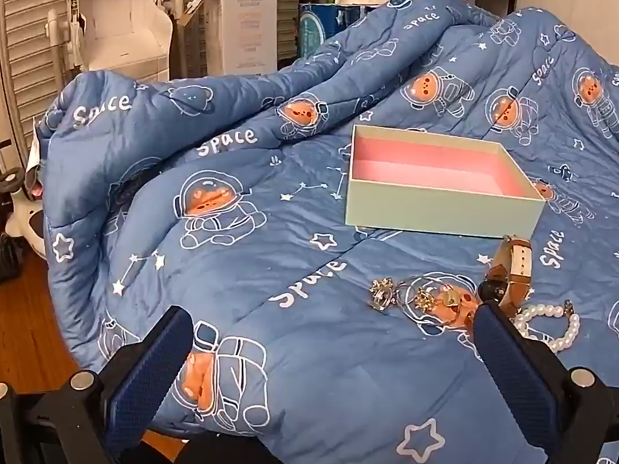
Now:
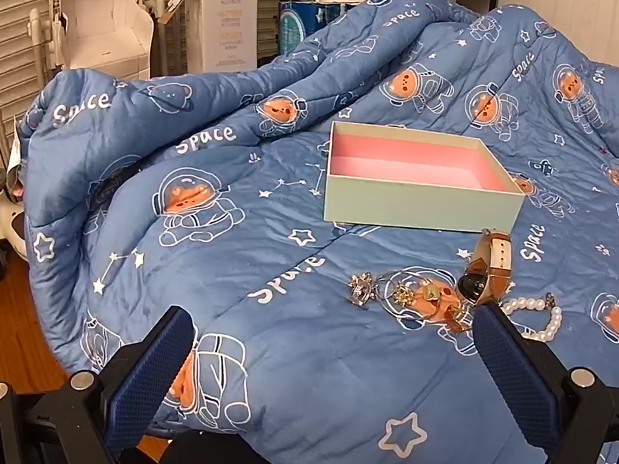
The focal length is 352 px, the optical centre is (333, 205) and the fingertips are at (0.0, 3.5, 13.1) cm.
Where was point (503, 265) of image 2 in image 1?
[524, 272]
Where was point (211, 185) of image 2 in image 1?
[232, 187]
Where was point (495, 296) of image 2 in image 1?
[514, 302]
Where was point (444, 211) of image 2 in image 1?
[464, 217]
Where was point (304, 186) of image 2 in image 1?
[326, 190]
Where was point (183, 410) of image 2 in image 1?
[201, 412]
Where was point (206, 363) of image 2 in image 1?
[226, 365]
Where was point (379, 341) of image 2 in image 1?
[398, 347]
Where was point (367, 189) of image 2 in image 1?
[388, 193]
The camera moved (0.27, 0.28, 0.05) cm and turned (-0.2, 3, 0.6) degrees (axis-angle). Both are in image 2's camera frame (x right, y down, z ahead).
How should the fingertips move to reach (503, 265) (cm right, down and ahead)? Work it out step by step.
Same point in image 1: (524, 272)
Lens distortion: too large to triangulate
Depth ≈ 23.4 cm
Right of the camera ≈ 12.5 cm
Down from the camera ≈ 4.4 cm
Offset = (right, down, depth) - fingertips = (12.5, 4.4, 23.4) - (0.0, 3.5, 13.1) = (12.5, 0.9, 10.3) cm
Between the fingers? no
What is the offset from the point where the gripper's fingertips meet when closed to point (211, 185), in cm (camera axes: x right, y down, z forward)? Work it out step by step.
Same point in image 1: (232, 187)
Lens distortion: small
With the camera's turn undone = (232, 187) rotated by (0.2, -3, -0.6) degrees = (212, 187)
Disparity in y = 187 - 185 = 2 px, too small to triangulate
Depth ≈ 34.3 cm
Right of the camera ≈ -12.5 cm
Down from the camera ≈ -2.1 cm
Offset = (right, down, depth) - fingertips = (-12.5, -2.1, 34.3) - (0.0, 3.5, 13.1) = (-12.5, -5.6, 21.2) cm
Between the fingers? no
